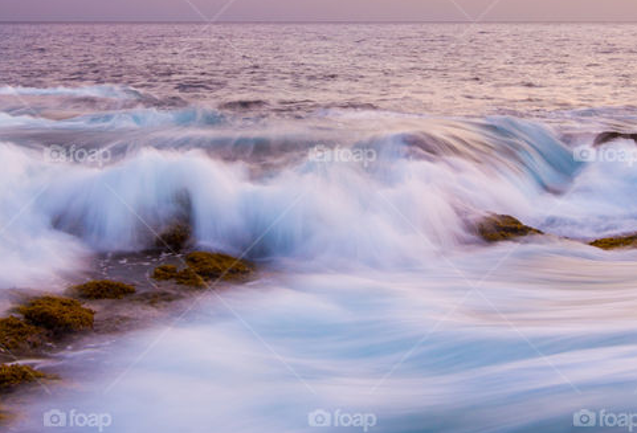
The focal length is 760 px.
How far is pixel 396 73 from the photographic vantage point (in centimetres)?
3857

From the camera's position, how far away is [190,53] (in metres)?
51.6

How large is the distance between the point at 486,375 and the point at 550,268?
10.7ft

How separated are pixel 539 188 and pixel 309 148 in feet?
13.9

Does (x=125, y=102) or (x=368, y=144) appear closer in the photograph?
(x=368, y=144)

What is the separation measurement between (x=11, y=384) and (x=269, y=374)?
2080 millimetres

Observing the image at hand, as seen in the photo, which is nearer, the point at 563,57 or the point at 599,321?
the point at 599,321

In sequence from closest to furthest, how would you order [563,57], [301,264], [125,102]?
[301,264] → [125,102] → [563,57]

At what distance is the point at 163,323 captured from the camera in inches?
286

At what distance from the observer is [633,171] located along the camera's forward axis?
13964mm

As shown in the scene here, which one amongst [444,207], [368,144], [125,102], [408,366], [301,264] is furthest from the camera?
[125,102]

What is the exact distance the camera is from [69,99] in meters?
24.3

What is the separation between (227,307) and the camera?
7.84 metres

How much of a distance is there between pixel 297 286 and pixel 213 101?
16608 mm

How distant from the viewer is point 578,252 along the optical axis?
10.0 metres

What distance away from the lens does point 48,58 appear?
44.9 metres

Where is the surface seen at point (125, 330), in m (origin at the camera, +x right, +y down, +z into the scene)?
(-1.79, 1.05, 7.08)

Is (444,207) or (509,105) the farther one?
(509,105)

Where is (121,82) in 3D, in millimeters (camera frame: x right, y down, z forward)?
(-7928, -5383, 30316)

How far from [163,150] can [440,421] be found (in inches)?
356

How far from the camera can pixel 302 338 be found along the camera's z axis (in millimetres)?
7367

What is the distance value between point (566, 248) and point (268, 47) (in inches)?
2225

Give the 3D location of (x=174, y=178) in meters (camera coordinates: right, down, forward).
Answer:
(-2.10, -0.56, 11.02)
